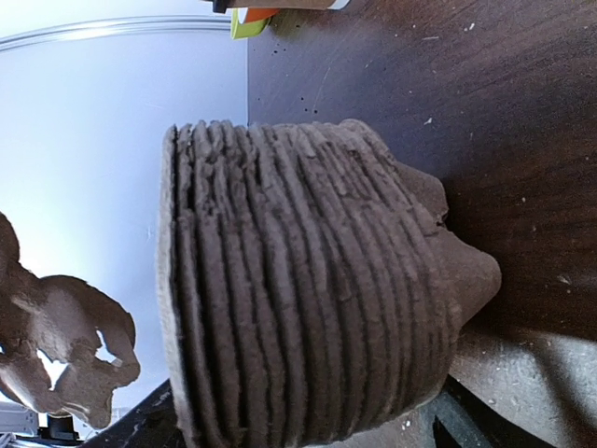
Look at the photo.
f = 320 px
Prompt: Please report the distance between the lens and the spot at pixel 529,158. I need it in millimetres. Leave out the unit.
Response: 84

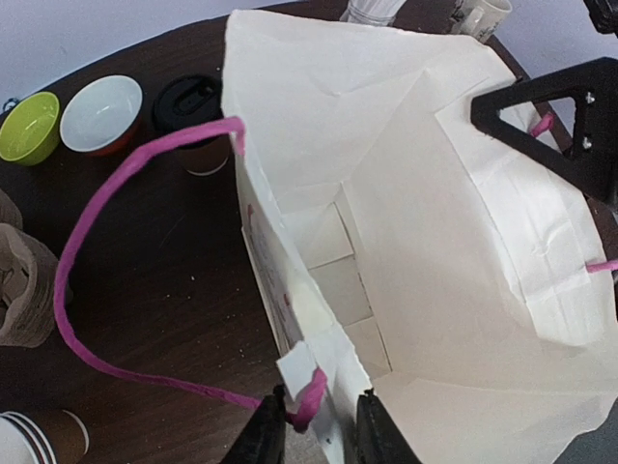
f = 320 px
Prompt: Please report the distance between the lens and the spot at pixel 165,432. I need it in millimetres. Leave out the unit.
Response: 284

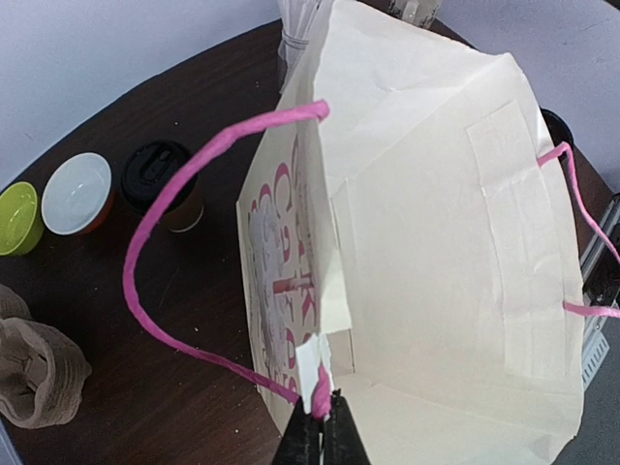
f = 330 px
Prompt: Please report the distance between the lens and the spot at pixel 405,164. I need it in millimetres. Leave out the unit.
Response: 218

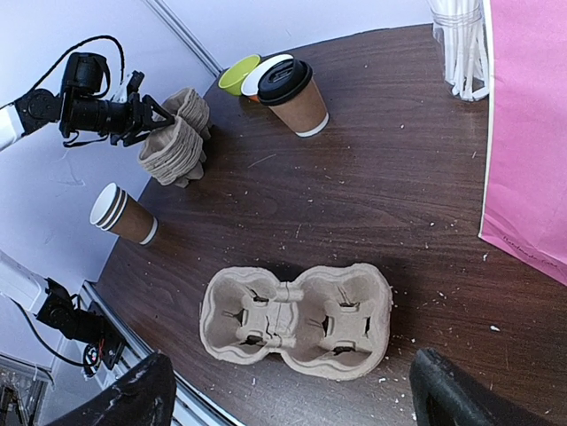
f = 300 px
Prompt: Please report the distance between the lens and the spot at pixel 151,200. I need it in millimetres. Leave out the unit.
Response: 634

